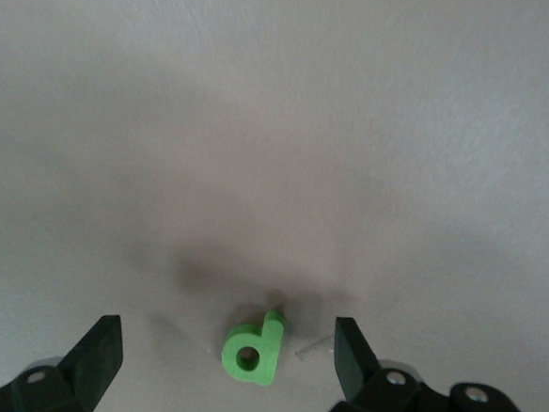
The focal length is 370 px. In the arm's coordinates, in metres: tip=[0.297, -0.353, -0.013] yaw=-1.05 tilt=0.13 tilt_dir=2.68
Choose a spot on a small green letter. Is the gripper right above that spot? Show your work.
Small green letter: pixel (257, 350)
Spot straight below the gripper: (228, 338)
Gap right in the image ≈ 0.013 m
Gap up in the image ≈ -0.001 m
Image right, in the arm's axes = (cos(yaw), sin(yaw)) = (cos(-1.05), sin(-1.05)) = (0.498, -0.867)
Image up, in the arm's axes = (-sin(yaw), cos(yaw)) = (0.867, 0.498)
Move = gap right * image right + gap up * image up = 0.013 * (0.498, -0.867) + (-0.001) * (0.867, 0.498) = (0.006, -0.012) m
New position = tip + move = (0.297, -0.353) + (0.006, -0.012) = (0.303, -0.365) m
Length of the move = sqrt(0.006^2 + (-0.012)^2) = 0.013 m
Lined up (within 0.02 m)? 0.013 < 0.02, so yes
